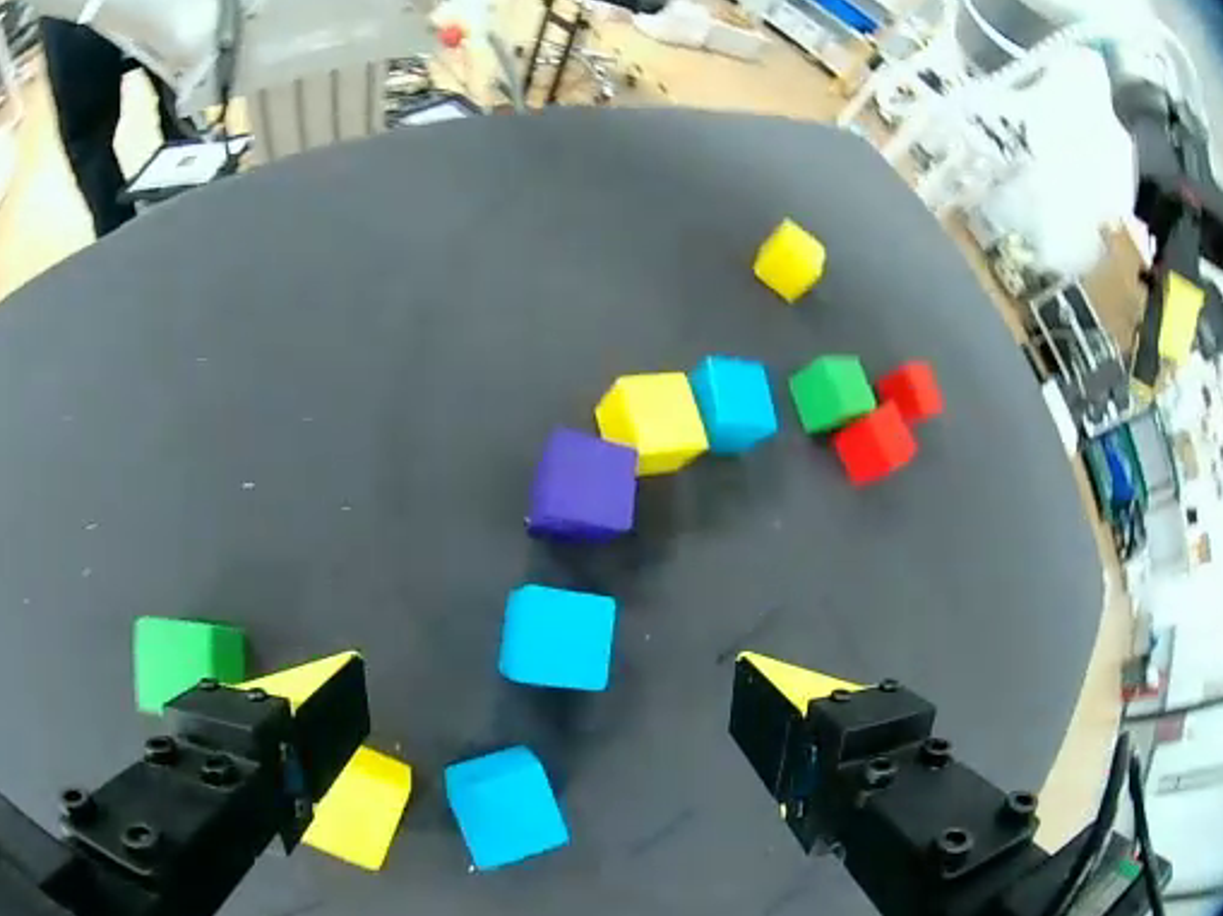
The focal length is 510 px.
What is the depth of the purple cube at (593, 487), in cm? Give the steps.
Physical span ≈ 3.3 cm
Opposite edges: (536, 480), (634, 492)
Span in pixels = √((634 − 536)² + (492 − 480)²) = 99 px
Depth = focal length × physical span / span in pixels = 510 × 3.3 / 99 = 17.0 cm
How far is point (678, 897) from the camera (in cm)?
15.5
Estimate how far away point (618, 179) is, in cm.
26.6
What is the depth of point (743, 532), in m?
0.21
